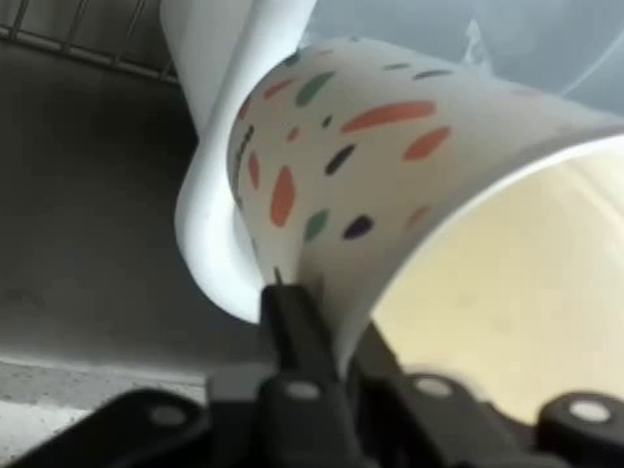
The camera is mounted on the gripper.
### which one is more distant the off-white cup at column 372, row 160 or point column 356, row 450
the off-white cup at column 372, row 160

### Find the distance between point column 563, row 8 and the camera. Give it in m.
0.479 metres

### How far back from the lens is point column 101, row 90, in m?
0.469 metres

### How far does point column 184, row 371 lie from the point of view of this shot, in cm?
33.2 centimetres

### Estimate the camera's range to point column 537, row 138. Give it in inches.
6.0 inches

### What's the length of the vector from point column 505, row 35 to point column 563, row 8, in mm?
28 millimetres

